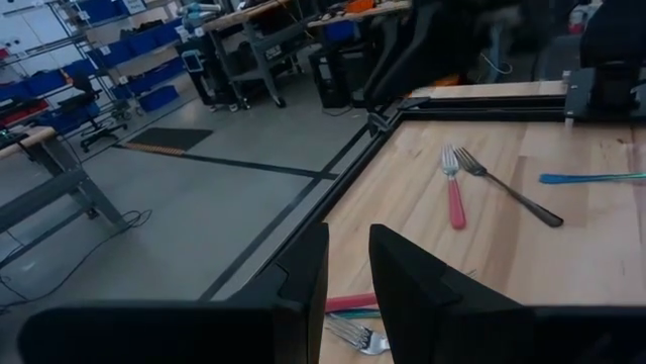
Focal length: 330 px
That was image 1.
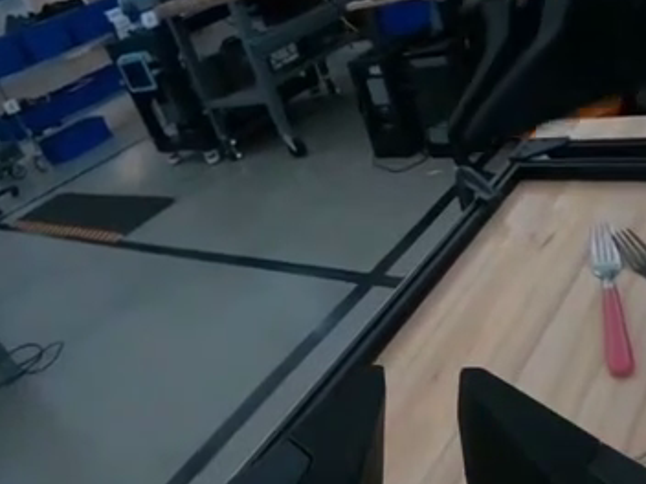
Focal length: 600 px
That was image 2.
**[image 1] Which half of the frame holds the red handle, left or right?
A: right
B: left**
A

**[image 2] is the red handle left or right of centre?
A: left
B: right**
B

